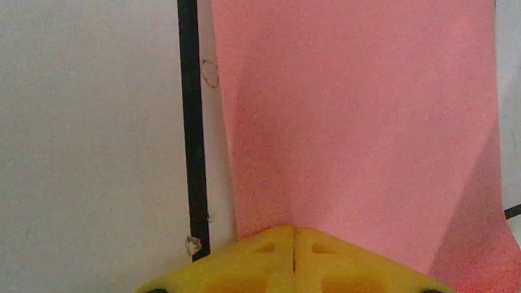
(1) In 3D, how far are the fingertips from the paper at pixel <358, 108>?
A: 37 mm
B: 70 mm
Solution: A
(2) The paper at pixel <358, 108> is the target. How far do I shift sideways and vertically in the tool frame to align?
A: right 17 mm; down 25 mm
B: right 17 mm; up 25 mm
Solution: B
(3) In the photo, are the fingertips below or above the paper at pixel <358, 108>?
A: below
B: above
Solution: A
